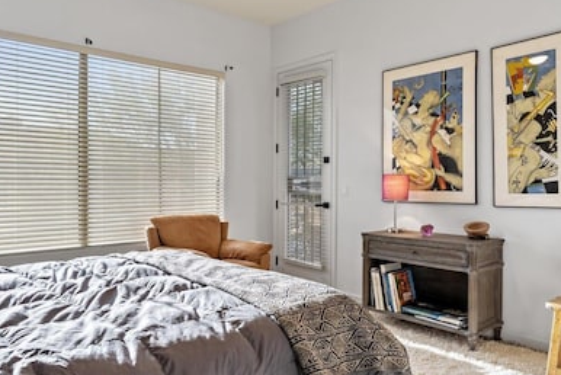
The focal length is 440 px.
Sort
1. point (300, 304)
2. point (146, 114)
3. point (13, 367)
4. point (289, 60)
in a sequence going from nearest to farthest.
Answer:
point (13, 367), point (300, 304), point (146, 114), point (289, 60)

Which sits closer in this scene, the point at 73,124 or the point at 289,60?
the point at 73,124

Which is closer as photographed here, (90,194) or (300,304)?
(300,304)

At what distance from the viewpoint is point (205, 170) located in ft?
15.0

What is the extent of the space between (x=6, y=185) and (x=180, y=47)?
2085 mm

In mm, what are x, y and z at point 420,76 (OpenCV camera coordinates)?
(1159, -937, 3787)

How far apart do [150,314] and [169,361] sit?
0.33 meters

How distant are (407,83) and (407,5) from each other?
2.26ft

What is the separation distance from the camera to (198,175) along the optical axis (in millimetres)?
4524

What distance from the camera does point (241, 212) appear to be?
4.86m

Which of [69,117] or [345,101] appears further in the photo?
[345,101]

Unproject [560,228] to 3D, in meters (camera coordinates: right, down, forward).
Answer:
(1.84, 0.27, 3.12)

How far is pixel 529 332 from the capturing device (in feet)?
10.7

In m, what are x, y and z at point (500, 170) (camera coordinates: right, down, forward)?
(1.58, -0.13, 3.36)

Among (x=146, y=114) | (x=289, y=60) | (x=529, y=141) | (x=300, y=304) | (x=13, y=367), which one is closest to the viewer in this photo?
(x=13, y=367)

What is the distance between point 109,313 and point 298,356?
2.20ft

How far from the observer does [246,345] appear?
1.33m

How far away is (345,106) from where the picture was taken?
4.36 metres

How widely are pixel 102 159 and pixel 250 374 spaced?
3.05 m

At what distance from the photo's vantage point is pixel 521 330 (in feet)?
10.9

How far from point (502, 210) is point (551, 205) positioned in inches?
12.6

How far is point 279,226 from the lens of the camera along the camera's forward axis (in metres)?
5.04

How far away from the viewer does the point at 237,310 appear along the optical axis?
154 centimetres
